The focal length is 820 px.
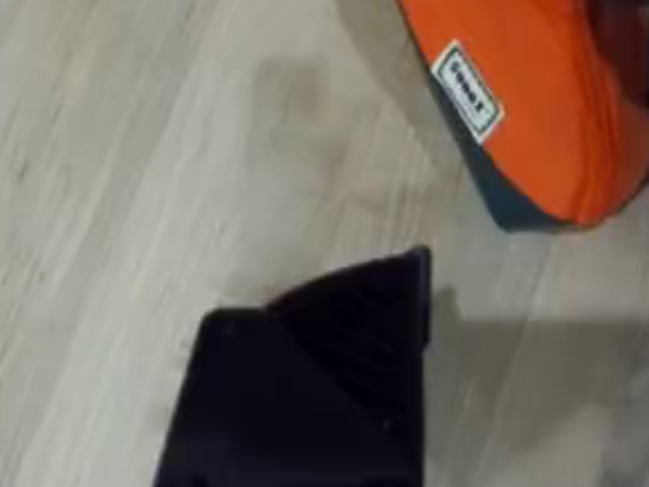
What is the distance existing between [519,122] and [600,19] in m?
0.050

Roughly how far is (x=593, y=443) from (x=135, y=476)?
191 millimetres

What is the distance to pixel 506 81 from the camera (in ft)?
0.963

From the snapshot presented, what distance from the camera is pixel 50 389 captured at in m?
0.373

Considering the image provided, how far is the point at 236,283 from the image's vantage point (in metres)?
0.365

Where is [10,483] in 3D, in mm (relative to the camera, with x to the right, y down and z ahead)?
(-131, 102, 369)

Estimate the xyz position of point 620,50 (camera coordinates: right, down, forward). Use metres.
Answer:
(0.103, -0.067, 0.272)

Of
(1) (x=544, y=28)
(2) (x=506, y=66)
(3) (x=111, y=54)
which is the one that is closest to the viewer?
(1) (x=544, y=28)

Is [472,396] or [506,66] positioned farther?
[472,396]

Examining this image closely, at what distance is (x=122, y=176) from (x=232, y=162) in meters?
0.051

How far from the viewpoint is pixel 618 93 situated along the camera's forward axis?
0.887ft

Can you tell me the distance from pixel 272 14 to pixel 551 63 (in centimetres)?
16.0

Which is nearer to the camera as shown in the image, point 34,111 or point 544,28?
point 544,28

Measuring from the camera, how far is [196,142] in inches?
15.03

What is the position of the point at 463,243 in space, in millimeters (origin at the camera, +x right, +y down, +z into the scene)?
(60, 0, 348)

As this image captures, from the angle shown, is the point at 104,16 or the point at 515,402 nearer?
the point at 515,402

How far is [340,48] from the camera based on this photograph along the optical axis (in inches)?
14.82

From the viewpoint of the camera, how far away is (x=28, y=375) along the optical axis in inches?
14.82

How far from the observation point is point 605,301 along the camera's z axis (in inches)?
13.01

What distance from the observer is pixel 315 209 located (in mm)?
364

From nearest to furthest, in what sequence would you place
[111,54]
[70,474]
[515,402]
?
[515,402]
[70,474]
[111,54]

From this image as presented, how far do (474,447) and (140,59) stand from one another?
233 mm

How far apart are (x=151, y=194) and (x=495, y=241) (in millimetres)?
156
